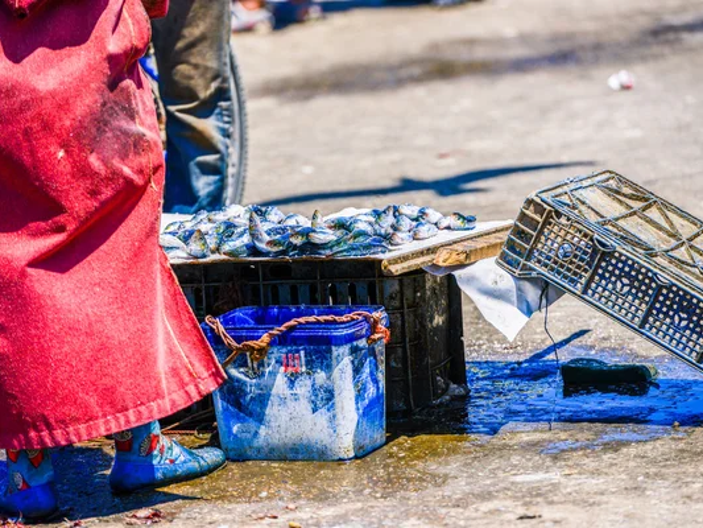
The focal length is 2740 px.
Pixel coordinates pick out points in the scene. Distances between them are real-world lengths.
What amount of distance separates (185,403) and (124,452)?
0.38m

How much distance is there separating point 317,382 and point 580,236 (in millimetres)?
922

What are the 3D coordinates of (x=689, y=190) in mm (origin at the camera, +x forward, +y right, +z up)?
(16017, 1973, 428)

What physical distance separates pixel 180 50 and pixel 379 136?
9.05 metres

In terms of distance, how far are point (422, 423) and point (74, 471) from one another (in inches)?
46.4

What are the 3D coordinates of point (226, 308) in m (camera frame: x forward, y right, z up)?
(9.11, -0.42, -0.15)

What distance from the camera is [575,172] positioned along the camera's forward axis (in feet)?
57.7

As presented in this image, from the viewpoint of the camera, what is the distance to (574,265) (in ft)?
27.8

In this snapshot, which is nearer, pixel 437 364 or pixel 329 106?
pixel 437 364

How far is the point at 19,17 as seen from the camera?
734 centimetres

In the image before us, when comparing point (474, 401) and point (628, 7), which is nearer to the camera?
point (474, 401)

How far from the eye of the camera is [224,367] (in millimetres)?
8484

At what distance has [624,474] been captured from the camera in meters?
7.82

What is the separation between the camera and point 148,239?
787cm

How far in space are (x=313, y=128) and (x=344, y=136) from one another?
0.97 m

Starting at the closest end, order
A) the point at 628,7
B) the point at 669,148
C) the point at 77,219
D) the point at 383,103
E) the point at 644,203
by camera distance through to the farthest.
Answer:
the point at 77,219
the point at 644,203
the point at 669,148
the point at 383,103
the point at 628,7

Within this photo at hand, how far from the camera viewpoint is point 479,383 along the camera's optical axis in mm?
10008

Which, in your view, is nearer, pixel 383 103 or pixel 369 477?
pixel 369 477

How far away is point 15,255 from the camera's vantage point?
750 cm

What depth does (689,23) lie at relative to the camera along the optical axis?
32.2m

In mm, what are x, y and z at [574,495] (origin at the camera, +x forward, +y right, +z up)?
(7543, 614, -637)

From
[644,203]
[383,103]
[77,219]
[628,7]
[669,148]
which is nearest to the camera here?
[77,219]

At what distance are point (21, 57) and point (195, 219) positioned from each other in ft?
7.83
